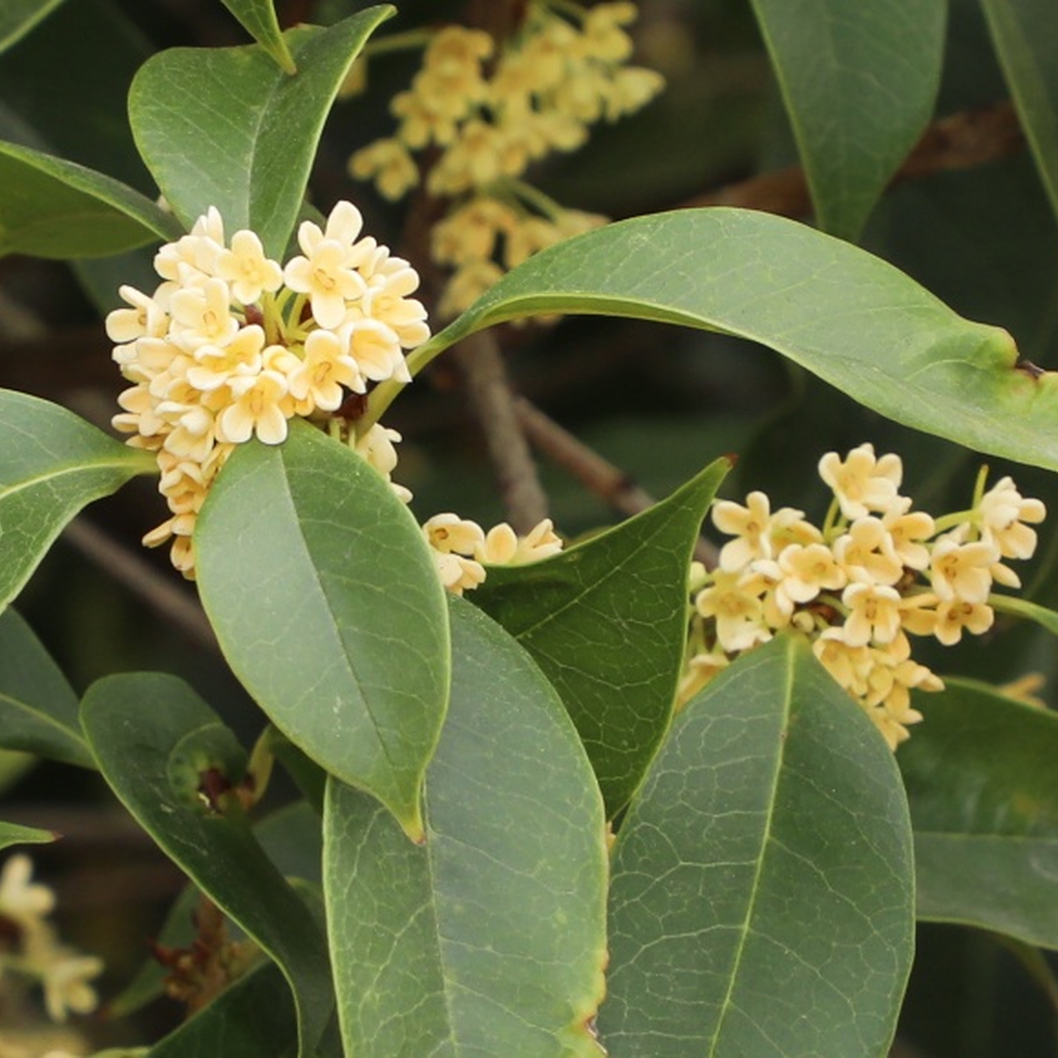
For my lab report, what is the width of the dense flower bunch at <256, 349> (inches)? 1.6in or so.
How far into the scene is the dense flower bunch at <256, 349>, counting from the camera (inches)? Maybe 12.9in.
